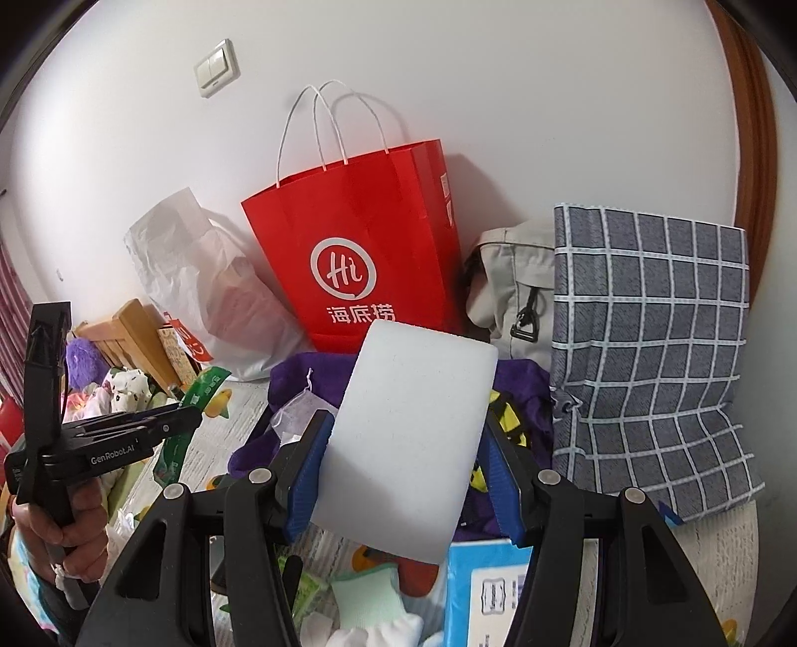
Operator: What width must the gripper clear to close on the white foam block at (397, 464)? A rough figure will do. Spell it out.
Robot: Five centimetres.
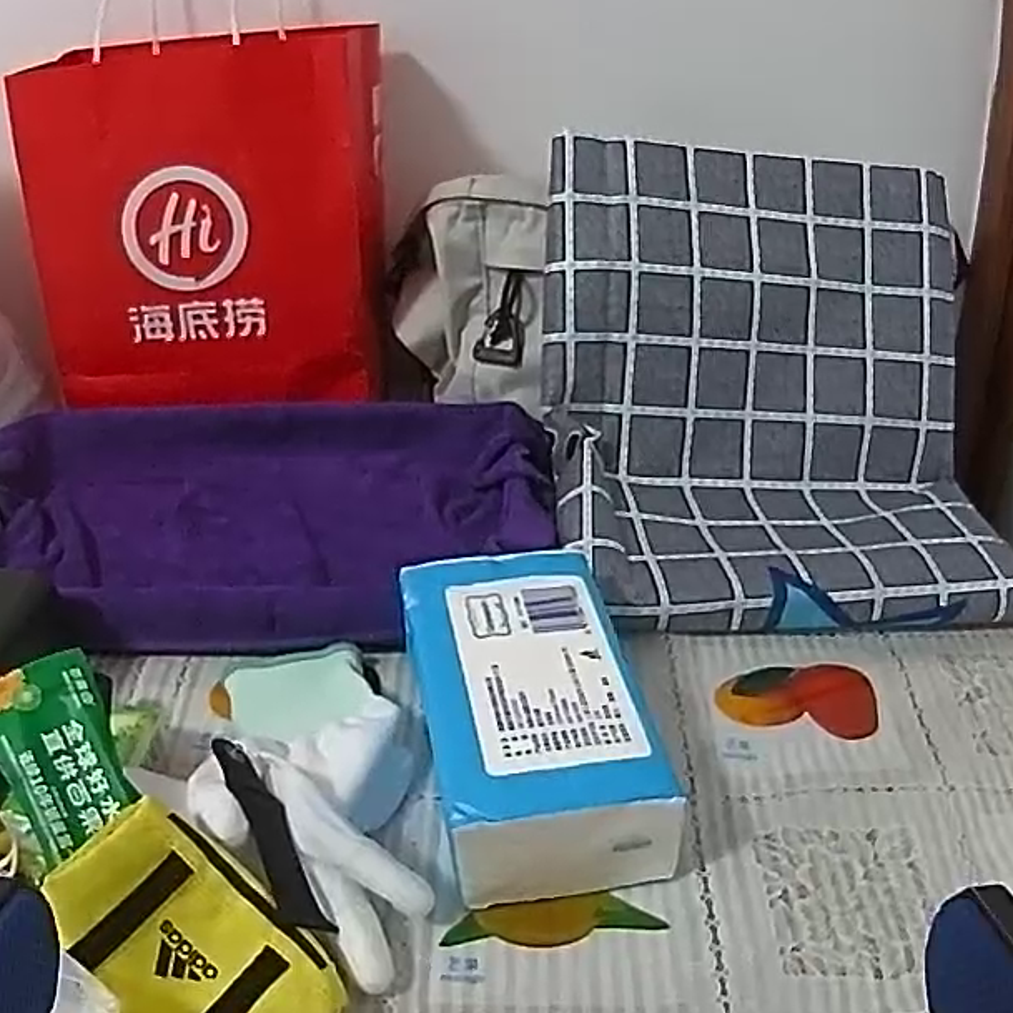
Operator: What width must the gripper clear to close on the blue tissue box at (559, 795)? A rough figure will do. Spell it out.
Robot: Nine centimetres.
